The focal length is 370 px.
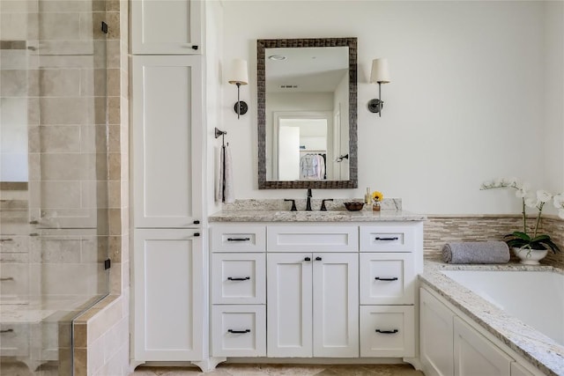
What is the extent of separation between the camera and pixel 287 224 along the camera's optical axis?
2.32 m

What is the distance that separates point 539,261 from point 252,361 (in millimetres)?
2127

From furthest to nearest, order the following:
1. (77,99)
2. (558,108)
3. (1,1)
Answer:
(558,108) > (77,99) > (1,1)

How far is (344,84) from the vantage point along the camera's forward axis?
2787 millimetres

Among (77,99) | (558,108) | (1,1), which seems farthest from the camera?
(558,108)

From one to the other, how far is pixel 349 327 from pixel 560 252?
161cm

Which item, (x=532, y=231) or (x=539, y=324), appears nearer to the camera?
(x=539, y=324)

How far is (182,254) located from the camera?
2.29m

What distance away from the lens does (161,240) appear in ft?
7.53

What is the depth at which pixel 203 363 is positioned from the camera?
231 cm

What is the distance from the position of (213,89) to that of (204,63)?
25 cm

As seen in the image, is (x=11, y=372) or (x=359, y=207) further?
(x=359, y=207)

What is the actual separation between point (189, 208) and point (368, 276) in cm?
119

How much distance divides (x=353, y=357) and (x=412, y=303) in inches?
20.3

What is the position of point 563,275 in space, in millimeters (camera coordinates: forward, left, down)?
(2383, -1810, 561)

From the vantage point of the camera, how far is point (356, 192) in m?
2.83

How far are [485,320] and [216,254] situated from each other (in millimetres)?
1486

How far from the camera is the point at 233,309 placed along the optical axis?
232cm

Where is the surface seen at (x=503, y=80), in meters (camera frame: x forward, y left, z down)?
(2.79, -1.67, -0.81)

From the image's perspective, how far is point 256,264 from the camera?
2.31 metres

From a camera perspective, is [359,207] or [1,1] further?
[359,207]

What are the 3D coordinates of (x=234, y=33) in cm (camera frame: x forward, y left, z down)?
(282, 36, -118)

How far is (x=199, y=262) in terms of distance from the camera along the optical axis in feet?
7.49
